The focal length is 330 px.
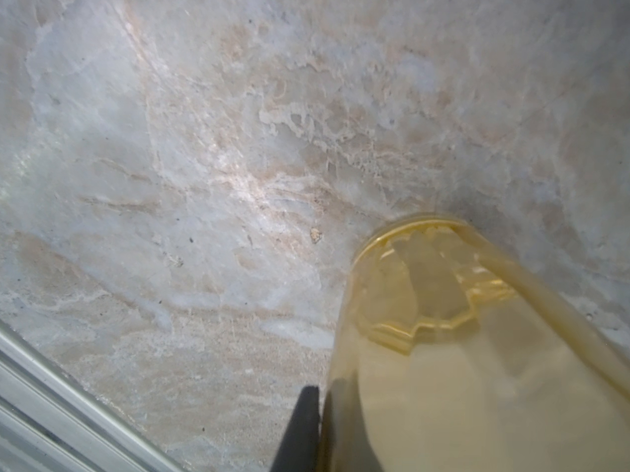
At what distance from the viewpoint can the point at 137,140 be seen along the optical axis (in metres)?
0.121

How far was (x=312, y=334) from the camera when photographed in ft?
0.512

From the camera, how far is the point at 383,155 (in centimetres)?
11.6

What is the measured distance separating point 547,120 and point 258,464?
0.715 feet

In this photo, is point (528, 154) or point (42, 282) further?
point (42, 282)

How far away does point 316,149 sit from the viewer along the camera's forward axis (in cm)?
11.7

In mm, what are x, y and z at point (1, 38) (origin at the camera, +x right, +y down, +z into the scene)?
(-102, -61, 109)

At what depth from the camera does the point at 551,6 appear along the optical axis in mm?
91

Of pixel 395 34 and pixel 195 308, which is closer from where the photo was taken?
pixel 395 34

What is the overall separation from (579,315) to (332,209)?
0.374 feet

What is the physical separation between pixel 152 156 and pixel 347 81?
74 millimetres

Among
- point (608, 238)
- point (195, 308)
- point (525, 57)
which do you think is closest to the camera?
point (525, 57)

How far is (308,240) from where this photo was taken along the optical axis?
0.134 metres

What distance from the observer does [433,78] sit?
0.339ft

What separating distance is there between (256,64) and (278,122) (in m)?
0.018

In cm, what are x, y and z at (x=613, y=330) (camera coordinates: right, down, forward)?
(13.0, 3.8, 14.2)

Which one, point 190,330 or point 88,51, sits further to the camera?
point 190,330

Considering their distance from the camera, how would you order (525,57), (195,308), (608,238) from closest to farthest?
(525,57)
(608,238)
(195,308)

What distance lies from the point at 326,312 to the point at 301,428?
7.2cm

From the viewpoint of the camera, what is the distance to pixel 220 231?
135mm

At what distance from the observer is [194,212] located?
133mm

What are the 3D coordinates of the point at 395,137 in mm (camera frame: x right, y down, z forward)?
(28, -32, 113)
